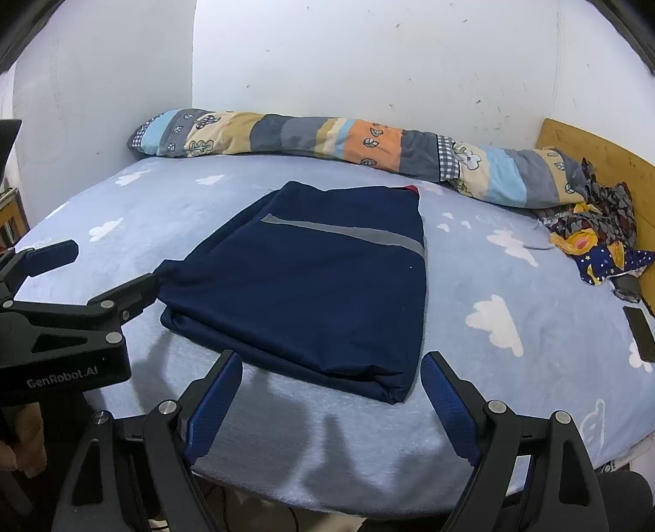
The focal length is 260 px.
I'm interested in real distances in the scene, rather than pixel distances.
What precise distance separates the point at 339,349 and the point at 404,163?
0.640 m

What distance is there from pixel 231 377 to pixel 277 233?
0.779 feet

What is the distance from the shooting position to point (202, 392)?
0.073 meters

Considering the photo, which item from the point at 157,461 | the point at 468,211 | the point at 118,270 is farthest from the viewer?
the point at 468,211

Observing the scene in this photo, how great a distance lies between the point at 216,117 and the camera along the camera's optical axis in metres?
0.769

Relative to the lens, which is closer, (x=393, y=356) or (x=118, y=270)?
(x=393, y=356)

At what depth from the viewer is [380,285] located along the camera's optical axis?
26.3 cm

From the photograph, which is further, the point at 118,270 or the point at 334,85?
the point at 334,85

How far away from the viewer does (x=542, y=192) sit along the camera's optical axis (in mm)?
546

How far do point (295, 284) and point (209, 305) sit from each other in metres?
0.087

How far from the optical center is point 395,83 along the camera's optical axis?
0.968 meters

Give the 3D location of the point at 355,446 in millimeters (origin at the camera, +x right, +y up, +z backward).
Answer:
(22, -140, -167)

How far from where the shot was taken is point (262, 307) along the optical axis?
0.764ft

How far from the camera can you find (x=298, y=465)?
0.153 metres

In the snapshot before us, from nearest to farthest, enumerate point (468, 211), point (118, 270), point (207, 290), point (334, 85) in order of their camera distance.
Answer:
point (207, 290) < point (118, 270) < point (468, 211) < point (334, 85)

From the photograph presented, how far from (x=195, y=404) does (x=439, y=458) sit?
196 millimetres

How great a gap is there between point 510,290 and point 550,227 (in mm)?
484

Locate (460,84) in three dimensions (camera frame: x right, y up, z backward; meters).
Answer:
(0.621, 0.869, -0.895)

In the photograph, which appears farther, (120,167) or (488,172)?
(120,167)

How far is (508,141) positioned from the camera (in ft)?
3.263

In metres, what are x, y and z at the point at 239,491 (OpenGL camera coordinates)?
(-0.069, -0.172, -0.136)

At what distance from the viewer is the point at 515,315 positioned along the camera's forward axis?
28.2cm

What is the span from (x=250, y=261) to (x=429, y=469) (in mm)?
267
